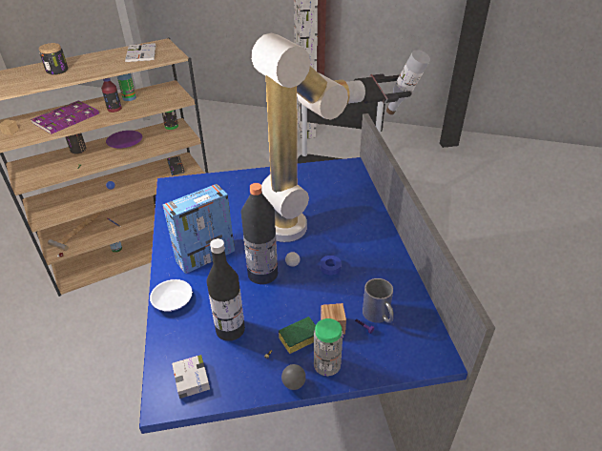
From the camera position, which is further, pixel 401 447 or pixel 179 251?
pixel 401 447

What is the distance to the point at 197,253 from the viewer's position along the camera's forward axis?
1.457 metres

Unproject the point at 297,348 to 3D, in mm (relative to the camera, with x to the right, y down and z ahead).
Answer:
(-10, 307, 1256)

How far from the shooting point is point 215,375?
1210 mm

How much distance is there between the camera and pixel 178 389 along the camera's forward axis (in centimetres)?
115.0

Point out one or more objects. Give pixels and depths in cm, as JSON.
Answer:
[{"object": "jar", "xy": [327, 346], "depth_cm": 112.6}, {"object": "mug", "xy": [375, 305], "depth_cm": 128.6}, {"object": "bottle", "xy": [409, 76], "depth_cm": 153.9}]

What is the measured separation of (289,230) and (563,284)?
69.19 inches

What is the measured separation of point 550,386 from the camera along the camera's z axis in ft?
7.050

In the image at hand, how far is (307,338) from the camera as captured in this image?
4.115 ft

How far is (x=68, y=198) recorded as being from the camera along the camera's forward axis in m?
2.486

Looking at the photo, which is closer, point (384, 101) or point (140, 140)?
point (384, 101)

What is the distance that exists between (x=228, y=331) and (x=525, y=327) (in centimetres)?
169.5

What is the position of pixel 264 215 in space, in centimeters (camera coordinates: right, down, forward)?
(-9.3, -2.7, 129.0)

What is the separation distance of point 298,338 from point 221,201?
0.435 m

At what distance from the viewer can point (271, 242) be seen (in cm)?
135.4

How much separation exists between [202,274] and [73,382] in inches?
44.61

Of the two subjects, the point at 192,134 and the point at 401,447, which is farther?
the point at 192,134

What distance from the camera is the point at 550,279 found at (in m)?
2.628
